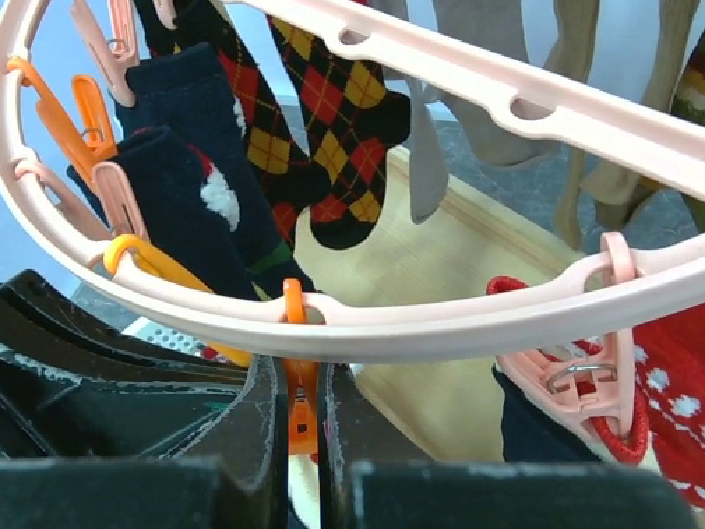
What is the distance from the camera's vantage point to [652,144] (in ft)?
0.404

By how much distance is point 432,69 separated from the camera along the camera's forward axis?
0.142 meters

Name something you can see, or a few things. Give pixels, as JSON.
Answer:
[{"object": "matching red patterned sock", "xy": [694, 394]}, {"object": "orange clip", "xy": [303, 419]}, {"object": "pink clip", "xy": [570, 370]}]

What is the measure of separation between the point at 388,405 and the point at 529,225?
218mm

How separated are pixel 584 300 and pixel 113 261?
112 millimetres

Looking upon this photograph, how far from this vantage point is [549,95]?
0.132 metres

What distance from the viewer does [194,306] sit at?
129 millimetres

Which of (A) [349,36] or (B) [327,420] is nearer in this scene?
(B) [327,420]

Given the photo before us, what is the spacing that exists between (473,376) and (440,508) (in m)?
0.499

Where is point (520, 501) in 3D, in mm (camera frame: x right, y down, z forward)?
(10, 15, 34)

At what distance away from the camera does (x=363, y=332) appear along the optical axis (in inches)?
4.61

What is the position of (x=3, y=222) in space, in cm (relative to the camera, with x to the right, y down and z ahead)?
(-45.8, -5.5, 68.4)

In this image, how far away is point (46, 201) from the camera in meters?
0.155

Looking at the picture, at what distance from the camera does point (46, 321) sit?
0.177m

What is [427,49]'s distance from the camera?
0.145m

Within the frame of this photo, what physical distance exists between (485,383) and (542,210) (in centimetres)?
20.4

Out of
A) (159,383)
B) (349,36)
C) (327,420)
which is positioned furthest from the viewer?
(159,383)

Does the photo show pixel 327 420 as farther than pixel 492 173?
No
